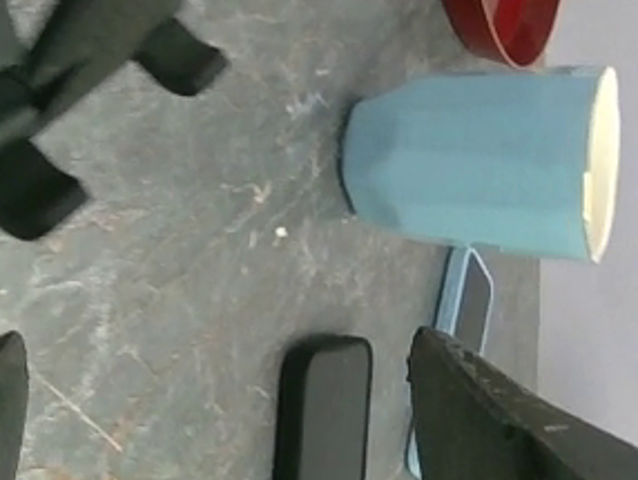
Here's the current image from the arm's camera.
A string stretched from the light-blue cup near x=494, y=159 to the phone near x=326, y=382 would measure 0.12 m.
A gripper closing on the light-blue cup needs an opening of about 0.07 m.
